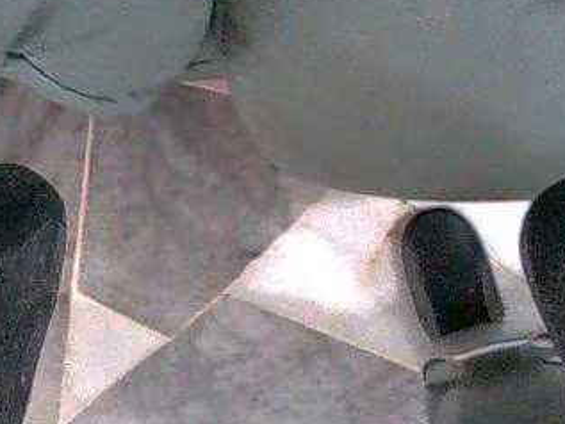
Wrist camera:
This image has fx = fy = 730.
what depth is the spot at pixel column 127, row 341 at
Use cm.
67.4
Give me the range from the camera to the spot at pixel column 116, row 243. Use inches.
26.2
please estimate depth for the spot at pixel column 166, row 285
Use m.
0.663
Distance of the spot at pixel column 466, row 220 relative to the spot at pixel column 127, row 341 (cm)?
32.3
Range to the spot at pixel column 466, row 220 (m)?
0.619
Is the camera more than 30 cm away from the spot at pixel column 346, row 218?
yes
